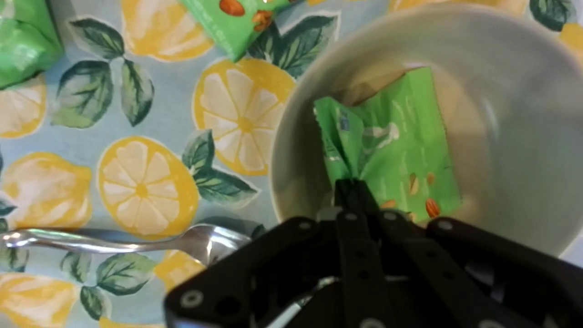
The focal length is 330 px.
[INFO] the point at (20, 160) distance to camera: 0.247 meters.
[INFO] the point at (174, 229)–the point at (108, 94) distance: 0.106 meters.
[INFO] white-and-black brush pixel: No white-and-black brush in view.
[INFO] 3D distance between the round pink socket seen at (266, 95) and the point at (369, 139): No round pink socket in view.
